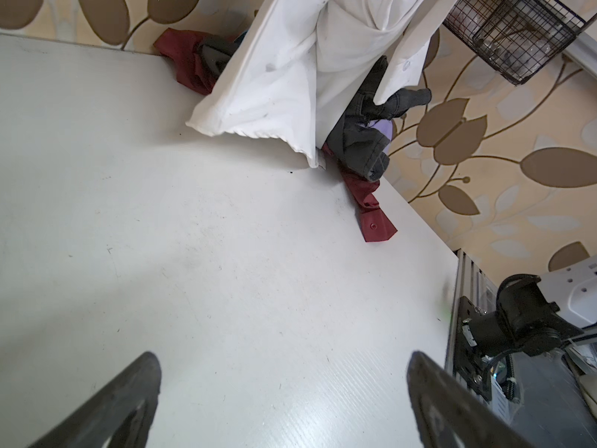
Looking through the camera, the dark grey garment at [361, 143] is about 0.455 m away.
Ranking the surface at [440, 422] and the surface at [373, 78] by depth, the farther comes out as the surface at [373, 78].
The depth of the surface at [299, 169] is 0.499 m.
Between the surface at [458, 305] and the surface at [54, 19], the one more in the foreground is the surface at [54, 19].
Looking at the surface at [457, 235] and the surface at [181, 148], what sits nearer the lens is the surface at [181, 148].
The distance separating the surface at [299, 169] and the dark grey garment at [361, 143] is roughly 0.124 m.
